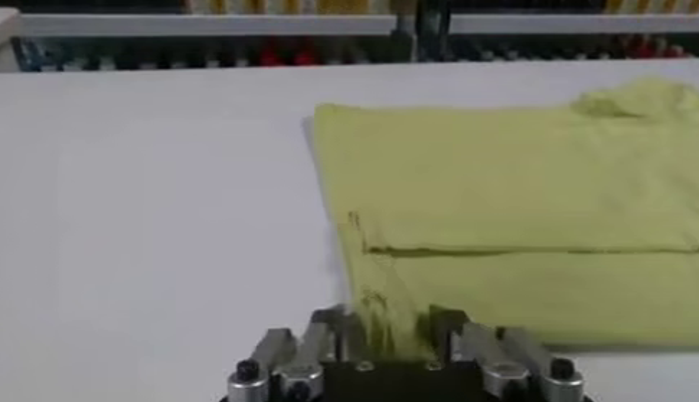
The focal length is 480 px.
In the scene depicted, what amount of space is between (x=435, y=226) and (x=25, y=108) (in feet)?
1.206

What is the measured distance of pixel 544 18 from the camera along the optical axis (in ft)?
3.501

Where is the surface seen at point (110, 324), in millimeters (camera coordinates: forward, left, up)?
(230, 115, -60)

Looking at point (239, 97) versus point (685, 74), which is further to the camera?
point (685, 74)

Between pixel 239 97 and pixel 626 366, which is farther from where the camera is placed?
pixel 239 97

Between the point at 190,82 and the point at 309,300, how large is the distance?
0.312 metres

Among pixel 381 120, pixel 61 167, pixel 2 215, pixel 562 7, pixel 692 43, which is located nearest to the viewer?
pixel 2 215

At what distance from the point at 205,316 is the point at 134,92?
0.968 ft

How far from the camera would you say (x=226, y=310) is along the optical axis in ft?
0.789

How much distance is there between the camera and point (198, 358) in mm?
217

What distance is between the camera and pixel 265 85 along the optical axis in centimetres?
47.5

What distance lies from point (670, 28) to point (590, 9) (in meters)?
0.219

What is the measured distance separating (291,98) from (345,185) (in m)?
0.158

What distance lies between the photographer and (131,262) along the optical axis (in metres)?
0.265

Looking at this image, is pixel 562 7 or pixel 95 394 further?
pixel 562 7

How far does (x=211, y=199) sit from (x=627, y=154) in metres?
0.331

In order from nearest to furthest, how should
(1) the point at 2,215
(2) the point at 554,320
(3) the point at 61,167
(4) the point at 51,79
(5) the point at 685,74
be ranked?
(2) the point at 554,320 < (1) the point at 2,215 < (3) the point at 61,167 < (4) the point at 51,79 < (5) the point at 685,74

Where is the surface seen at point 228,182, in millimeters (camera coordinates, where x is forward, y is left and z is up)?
(335, 85, 13)

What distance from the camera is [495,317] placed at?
25.3 centimetres

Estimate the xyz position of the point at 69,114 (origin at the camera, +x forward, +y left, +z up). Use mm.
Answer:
(408, 238, 73)

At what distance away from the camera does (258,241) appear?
28.6cm

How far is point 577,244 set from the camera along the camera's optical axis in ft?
0.944

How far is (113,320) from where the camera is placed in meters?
0.232
